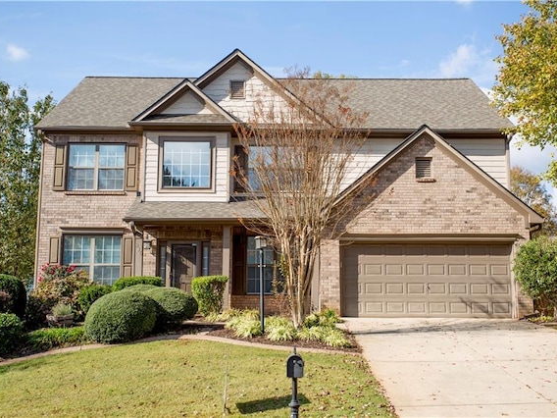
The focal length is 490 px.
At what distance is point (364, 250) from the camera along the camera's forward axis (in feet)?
49.7

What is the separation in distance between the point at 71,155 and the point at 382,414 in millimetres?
14091

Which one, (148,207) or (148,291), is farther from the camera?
(148,207)

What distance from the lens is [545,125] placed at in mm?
14019

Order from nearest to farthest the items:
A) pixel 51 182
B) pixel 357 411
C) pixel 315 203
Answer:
pixel 357 411, pixel 315 203, pixel 51 182

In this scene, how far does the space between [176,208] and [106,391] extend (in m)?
8.51

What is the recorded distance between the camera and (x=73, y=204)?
654 inches

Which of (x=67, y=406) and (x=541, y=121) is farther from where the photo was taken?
(x=541, y=121)

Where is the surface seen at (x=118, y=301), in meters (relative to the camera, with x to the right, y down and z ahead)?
(-3.45, 2.00, 10.68)

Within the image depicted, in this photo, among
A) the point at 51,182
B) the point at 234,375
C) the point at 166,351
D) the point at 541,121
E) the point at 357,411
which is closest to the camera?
the point at 357,411

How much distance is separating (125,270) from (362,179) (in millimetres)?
8186

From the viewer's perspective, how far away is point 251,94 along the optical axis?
17387 millimetres

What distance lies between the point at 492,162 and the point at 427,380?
36.8 ft

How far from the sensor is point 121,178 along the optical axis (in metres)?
16.8

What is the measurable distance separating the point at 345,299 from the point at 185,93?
851cm

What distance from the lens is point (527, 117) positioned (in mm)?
14825

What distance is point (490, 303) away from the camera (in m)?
14.8

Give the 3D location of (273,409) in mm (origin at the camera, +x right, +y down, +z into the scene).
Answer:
(-71, 2662, 6560)

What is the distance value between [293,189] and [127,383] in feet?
18.2

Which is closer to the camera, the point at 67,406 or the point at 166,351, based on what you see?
the point at 67,406

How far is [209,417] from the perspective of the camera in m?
6.35

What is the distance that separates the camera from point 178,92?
16353 mm

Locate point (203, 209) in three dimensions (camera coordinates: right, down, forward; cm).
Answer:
(-235, 1, 1551)
